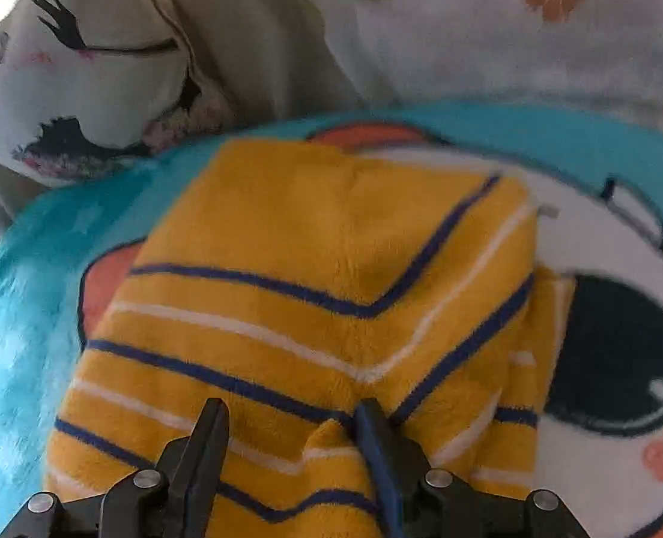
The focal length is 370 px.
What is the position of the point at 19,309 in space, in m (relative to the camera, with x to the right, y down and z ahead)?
(-0.350, 0.035, 0.307)

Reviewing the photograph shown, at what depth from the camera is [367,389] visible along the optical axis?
112 millimetres

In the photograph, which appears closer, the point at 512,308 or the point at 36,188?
the point at 512,308

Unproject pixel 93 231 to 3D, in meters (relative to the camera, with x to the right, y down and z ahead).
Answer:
(-0.251, -0.046, 0.335)

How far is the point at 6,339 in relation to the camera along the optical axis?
0.936 ft

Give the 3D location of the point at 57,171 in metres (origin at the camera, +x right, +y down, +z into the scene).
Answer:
(-0.334, -0.134, 0.359)

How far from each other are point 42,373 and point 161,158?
25.3cm

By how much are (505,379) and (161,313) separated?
13.7 cm

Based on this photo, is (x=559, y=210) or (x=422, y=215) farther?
(x=559, y=210)

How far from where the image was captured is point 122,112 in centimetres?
29.2

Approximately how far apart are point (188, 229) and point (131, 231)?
0.170m

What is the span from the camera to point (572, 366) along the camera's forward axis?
0.145 metres

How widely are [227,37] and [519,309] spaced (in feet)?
1.146

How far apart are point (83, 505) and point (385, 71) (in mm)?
329

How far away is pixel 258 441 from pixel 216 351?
0.038 metres

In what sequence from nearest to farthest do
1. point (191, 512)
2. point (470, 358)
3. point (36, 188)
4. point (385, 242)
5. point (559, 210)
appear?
point (191, 512)
point (470, 358)
point (385, 242)
point (559, 210)
point (36, 188)

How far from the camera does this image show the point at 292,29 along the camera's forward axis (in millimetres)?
286

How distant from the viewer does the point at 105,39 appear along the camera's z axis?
8.33 inches

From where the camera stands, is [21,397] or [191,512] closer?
[191,512]

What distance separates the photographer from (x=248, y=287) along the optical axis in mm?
143

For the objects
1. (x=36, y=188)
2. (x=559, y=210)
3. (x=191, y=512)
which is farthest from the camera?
(x=36, y=188)

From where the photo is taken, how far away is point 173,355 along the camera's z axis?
0.439 feet

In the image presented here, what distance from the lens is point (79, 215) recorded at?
371 mm
